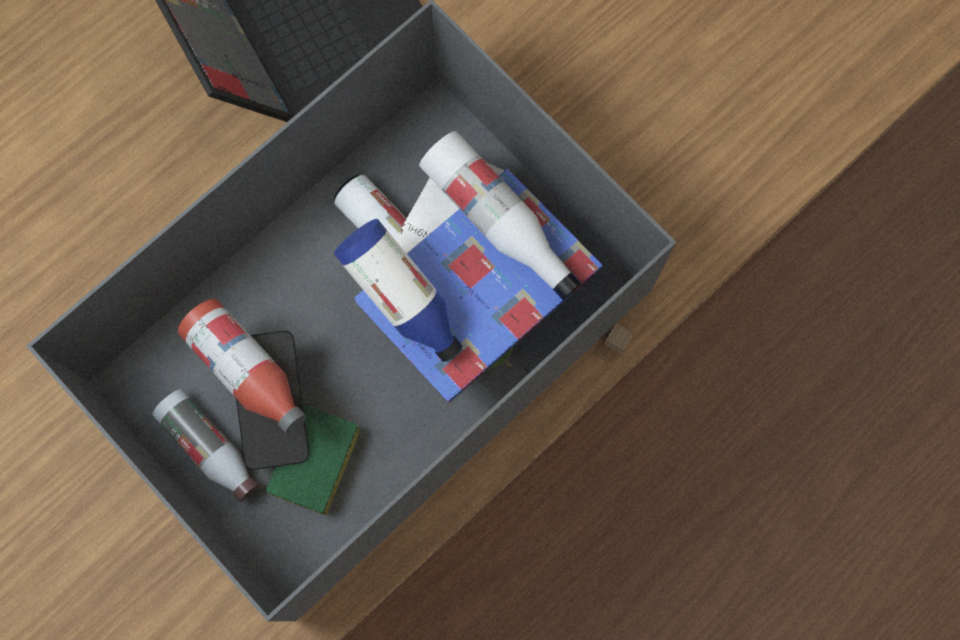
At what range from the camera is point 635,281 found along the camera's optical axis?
1.47m

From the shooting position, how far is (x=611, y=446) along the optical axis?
88.49 inches

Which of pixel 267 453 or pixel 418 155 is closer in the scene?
pixel 267 453

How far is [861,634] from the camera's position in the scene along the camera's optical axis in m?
2.18

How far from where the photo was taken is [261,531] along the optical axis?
5.305ft

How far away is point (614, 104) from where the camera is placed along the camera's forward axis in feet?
5.72

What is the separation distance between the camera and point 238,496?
1.59m

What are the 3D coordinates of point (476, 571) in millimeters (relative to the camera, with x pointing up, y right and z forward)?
(-416, -6, 2202)

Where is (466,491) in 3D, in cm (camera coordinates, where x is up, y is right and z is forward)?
(-21.0, -1.7, 163.0)

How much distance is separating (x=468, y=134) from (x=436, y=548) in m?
0.53

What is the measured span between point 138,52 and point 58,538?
63.8cm

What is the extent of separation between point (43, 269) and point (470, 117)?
580 mm

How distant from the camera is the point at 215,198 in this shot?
1508mm

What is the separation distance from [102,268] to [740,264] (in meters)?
0.81

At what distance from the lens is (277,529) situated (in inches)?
63.68

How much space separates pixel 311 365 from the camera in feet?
5.45

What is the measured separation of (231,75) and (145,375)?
38.7 centimetres

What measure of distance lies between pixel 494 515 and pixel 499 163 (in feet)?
2.39

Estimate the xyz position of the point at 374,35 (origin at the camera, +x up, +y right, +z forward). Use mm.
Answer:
(375, -139, 1751)

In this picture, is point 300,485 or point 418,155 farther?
point 418,155
